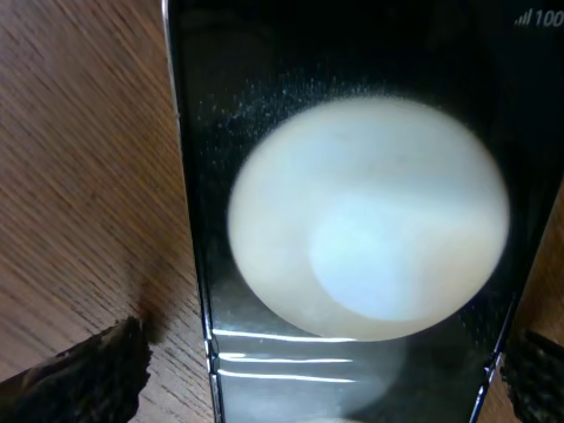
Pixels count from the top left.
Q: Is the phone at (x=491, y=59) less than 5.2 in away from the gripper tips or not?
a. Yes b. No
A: a
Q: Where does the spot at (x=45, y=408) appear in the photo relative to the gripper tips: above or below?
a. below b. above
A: a
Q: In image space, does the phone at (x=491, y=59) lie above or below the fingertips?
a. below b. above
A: b
